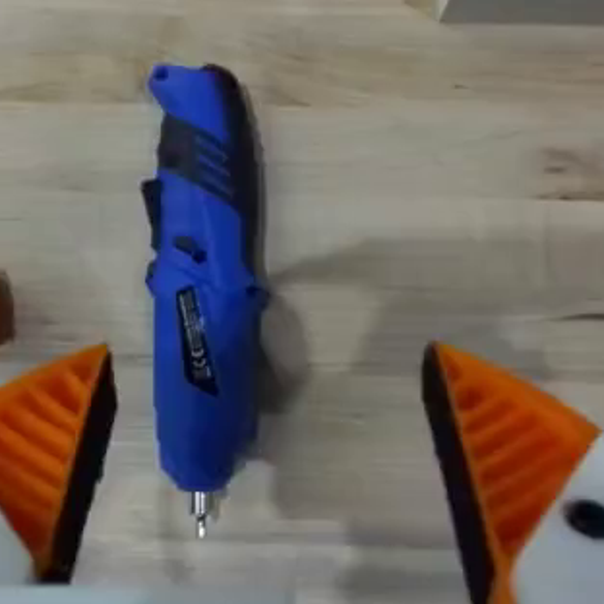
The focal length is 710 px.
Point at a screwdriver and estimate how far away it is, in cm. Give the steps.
Location: (204, 279)
Endpoints: (196, 66), (217, 494)
Apparent size = √((217 − 196)² + (494 − 66)²) = 429 px
True size ≈ 20.1 cm
Distance = focal length × true size ÷ apparent size = 710 × 20.1 ÷ 429 = 33.3 cm
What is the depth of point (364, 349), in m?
0.363
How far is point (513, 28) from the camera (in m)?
0.358
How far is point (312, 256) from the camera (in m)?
0.364
